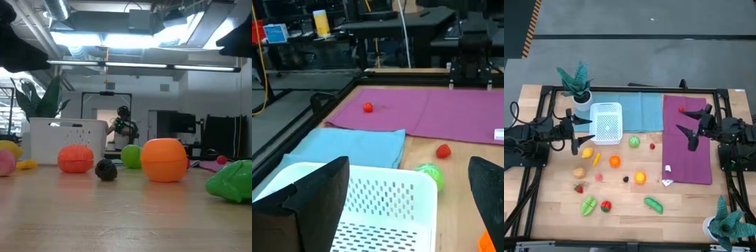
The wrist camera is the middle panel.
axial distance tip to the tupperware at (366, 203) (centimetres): 15.3
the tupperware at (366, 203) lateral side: left
